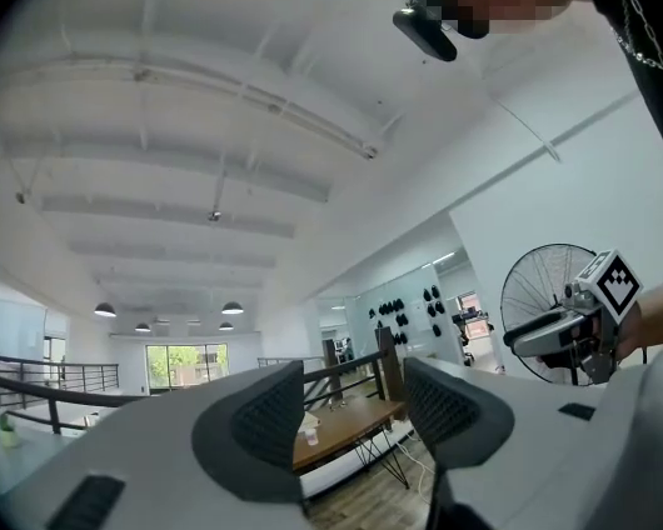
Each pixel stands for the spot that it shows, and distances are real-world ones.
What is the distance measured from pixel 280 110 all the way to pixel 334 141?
0.686 metres

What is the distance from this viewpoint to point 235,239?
4055mm

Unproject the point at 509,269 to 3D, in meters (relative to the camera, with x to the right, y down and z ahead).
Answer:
(1.317, 0.024, 1.054)

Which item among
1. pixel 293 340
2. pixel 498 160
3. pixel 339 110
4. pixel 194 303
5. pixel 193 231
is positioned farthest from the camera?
pixel 194 303

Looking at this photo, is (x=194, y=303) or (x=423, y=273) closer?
(x=423, y=273)

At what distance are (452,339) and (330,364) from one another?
7.530 feet

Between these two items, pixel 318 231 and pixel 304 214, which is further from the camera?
pixel 304 214

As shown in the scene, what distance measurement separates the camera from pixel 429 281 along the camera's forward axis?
3506 millimetres

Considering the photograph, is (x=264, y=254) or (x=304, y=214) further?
(x=264, y=254)

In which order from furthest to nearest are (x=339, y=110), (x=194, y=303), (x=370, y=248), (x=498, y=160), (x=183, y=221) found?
(x=194, y=303)
(x=183, y=221)
(x=370, y=248)
(x=339, y=110)
(x=498, y=160)

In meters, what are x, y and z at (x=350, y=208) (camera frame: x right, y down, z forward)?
(0.269, -0.821, 2.650)

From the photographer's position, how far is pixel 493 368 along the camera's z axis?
2.450m

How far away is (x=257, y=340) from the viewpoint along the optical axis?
6501 millimetres

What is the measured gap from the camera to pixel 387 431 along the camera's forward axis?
159.8 cm

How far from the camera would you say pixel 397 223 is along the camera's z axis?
1.950m

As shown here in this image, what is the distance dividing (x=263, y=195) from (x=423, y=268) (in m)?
3.367

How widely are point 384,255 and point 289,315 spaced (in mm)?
3251

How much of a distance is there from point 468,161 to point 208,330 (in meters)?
7.430

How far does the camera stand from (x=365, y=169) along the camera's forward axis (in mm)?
2431

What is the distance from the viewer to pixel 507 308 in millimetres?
838

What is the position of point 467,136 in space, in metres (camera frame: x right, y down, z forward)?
(1.205, -1.202, 1.284)

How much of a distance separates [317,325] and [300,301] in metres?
0.769

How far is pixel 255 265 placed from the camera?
4.975 metres
